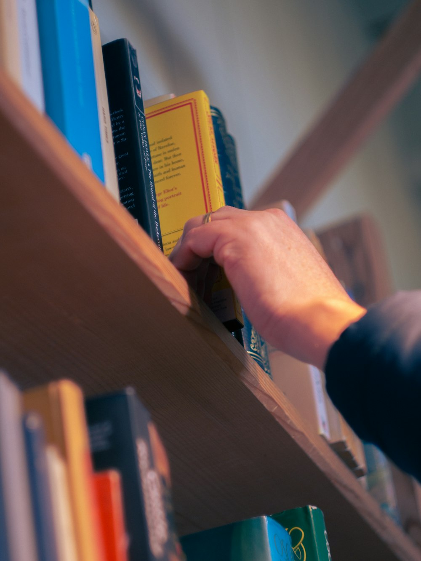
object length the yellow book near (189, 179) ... 184 millimeters
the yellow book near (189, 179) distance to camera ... 737 millimeters
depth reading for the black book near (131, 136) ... 663 millimeters
